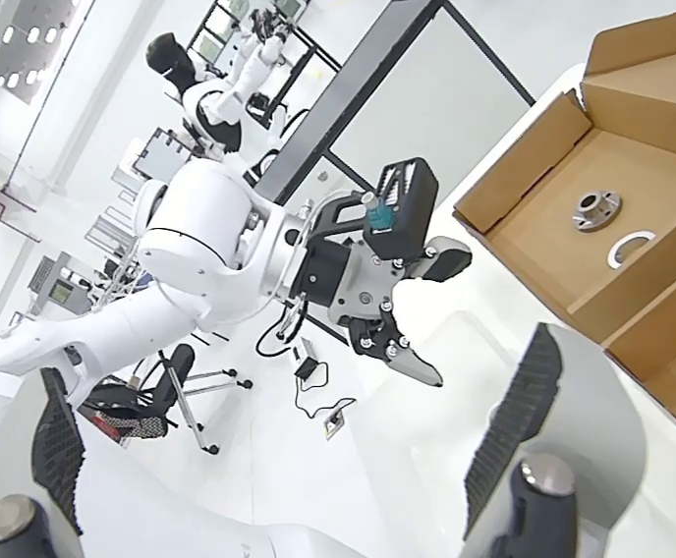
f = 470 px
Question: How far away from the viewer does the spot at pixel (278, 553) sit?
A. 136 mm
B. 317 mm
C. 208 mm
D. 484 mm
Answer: D.

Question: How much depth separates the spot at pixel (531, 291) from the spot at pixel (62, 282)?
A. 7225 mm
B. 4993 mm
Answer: B.

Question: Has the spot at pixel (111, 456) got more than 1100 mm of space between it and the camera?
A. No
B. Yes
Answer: A.

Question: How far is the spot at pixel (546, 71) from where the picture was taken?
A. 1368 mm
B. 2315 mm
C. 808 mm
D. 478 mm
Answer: B.

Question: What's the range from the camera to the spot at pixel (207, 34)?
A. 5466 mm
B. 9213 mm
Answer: A.

